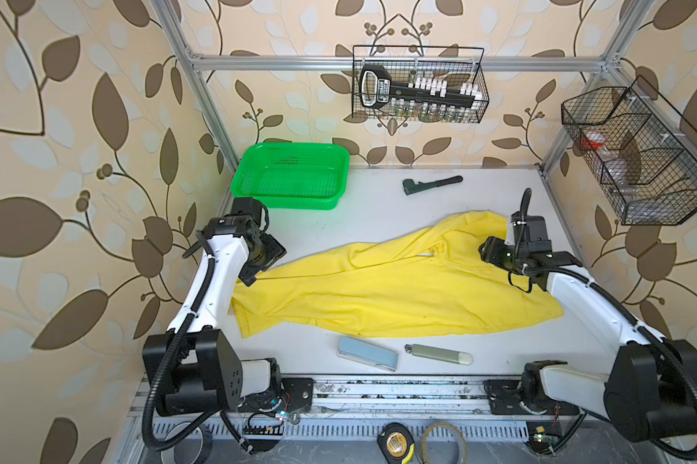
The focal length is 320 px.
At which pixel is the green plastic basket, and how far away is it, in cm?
(275, 176), 120.5 cm
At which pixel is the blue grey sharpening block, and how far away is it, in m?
(350, 347), 0.787 m
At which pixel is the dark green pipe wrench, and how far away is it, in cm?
(410, 187), 115.6 cm
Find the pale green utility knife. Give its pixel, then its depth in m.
(444, 355), 0.811 m
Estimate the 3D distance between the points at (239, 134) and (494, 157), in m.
0.944
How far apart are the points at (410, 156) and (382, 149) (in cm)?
11.1
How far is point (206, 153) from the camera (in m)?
1.073
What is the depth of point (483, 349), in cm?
84.2
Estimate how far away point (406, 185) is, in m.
1.171
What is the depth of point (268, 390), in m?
0.644
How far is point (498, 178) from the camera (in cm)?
120.7
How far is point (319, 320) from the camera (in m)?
0.866
